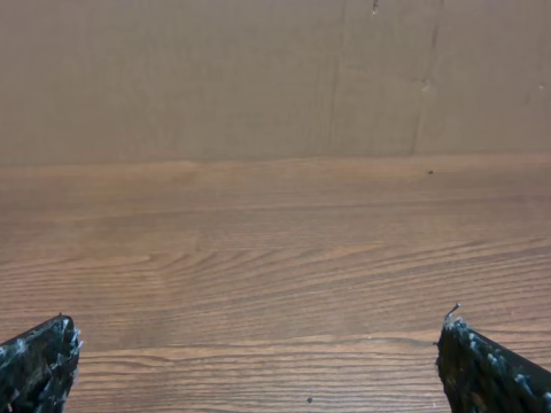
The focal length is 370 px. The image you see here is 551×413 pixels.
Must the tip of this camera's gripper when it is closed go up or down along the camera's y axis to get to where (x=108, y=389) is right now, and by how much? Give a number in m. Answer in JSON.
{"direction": "down", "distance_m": 0.096}

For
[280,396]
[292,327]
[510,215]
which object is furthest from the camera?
[510,215]

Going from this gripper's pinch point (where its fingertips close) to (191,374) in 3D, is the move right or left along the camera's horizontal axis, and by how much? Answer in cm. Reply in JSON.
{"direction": "left", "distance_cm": 5.8}

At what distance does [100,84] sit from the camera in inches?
21.41

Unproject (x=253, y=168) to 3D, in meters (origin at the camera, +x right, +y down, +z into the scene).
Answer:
(-0.036, -0.060, 0.588)

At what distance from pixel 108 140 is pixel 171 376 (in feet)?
1.417

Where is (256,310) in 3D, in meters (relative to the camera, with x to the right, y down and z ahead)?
(-0.017, 0.091, 0.327)

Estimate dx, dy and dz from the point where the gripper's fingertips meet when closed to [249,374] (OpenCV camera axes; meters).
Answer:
(-0.015, 0.089, 0.177)

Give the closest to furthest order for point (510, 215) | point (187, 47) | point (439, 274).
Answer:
point (439, 274), point (510, 215), point (187, 47)

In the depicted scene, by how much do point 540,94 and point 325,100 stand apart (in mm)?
359

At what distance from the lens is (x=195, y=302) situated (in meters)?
0.334

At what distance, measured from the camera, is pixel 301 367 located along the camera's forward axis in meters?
0.279

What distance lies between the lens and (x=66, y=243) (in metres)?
0.407

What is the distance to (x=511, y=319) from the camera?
32.4 centimetres

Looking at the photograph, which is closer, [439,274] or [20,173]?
[439,274]

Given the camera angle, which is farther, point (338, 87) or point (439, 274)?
point (338, 87)

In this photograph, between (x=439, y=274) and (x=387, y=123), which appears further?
(x=387, y=123)

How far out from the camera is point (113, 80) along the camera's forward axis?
0.543 metres

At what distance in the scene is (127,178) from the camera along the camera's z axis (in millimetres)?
551

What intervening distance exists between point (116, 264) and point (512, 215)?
1.561 feet

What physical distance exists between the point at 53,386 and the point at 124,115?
1.798 ft

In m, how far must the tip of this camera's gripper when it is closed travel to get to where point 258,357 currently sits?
0.207

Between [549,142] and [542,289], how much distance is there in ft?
1.399

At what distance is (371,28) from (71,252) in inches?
19.65

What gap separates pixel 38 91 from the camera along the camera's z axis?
53.9cm

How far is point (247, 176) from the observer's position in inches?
22.16

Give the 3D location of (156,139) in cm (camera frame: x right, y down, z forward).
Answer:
(-19.0, -10.7, 58.8)
